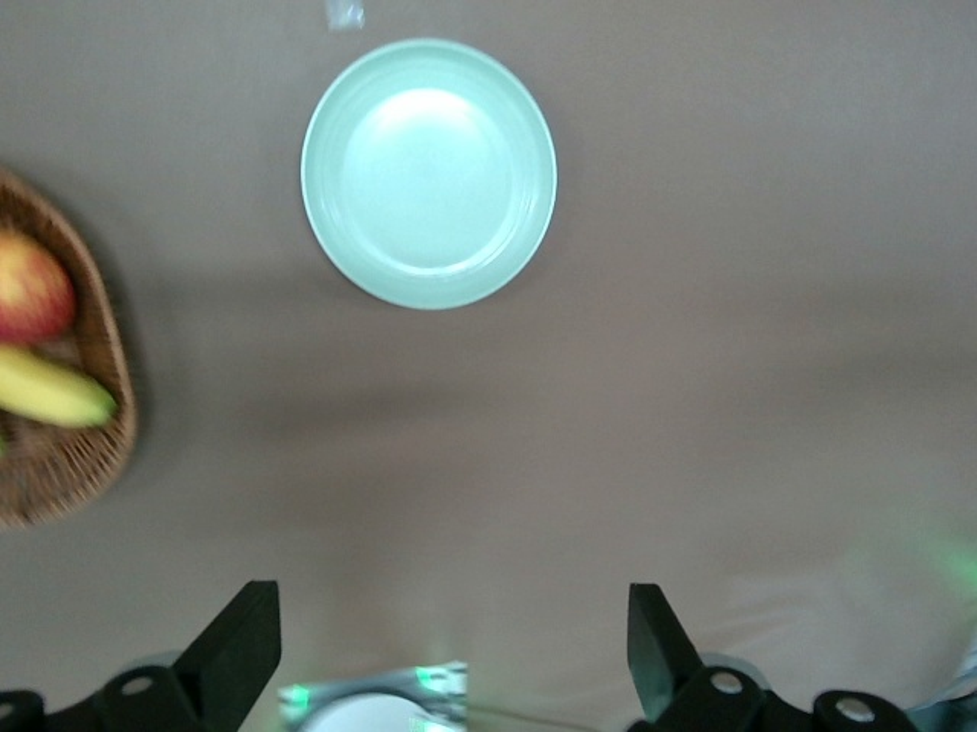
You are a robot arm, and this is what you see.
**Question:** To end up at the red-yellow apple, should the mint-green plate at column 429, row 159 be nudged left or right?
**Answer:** Left

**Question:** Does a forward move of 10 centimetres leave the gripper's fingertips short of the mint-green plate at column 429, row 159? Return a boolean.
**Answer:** True

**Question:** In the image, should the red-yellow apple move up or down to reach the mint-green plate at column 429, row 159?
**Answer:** Up

